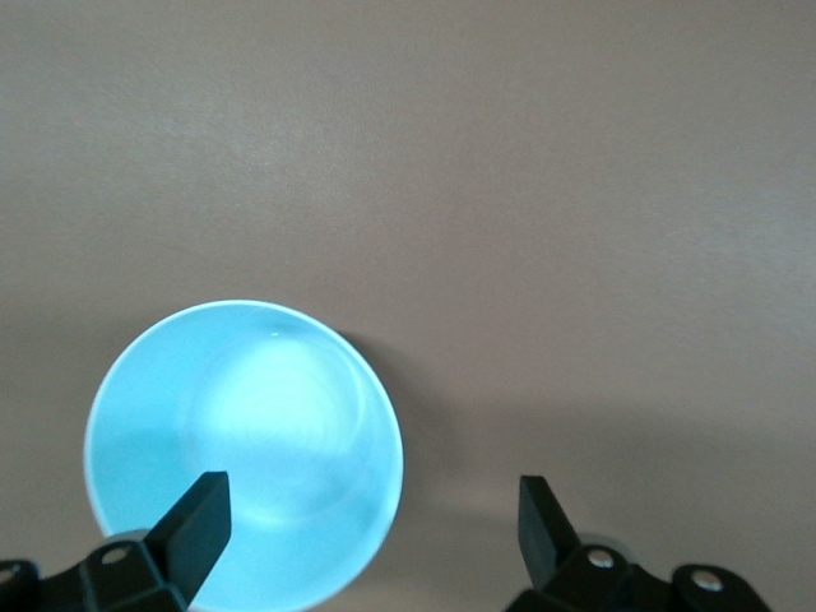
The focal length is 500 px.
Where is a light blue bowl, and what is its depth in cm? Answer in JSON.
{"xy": [247, 389], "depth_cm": 22.1}
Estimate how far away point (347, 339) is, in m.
0.220
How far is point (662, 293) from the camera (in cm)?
21.3
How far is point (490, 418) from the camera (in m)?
0.218
